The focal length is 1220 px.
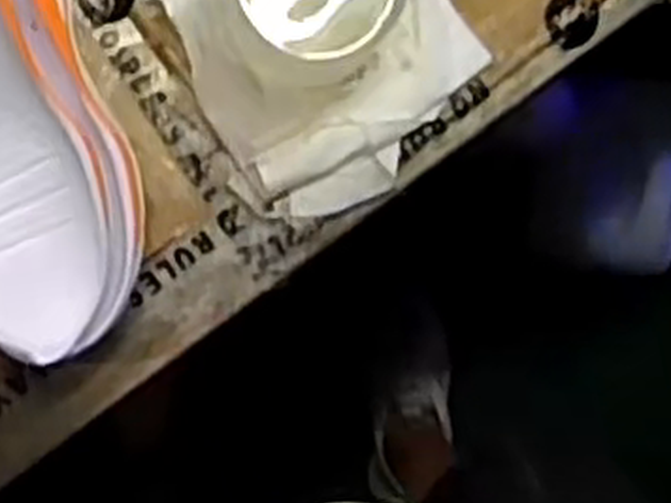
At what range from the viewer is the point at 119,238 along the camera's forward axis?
62.4cm

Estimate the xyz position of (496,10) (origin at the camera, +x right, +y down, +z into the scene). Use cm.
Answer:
(9.3, -13.9, 70.1)

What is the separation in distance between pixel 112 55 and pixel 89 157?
10.1 centimetres

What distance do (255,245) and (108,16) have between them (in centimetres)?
15.7

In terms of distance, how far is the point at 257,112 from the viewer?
0.687 metres

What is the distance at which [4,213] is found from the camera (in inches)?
23.96

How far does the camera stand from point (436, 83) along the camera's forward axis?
689mm

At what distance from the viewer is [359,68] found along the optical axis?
690 mm

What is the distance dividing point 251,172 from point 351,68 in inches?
3.22

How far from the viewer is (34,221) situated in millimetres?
610

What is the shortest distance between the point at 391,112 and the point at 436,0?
7.1 centimetres

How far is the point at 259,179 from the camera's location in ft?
2.244

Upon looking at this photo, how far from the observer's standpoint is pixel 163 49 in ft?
2.243

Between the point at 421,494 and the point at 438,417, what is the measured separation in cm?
8.3

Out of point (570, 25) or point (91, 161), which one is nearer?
point (91, 161)

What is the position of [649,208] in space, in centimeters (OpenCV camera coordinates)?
(31.0, -4.5, 124.0)

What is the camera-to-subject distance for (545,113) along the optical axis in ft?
4.255

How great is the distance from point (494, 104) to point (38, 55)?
0.265 meters

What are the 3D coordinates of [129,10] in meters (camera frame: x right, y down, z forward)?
(-0.118, -0.138, 0.684)

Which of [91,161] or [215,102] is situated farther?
[215,102]
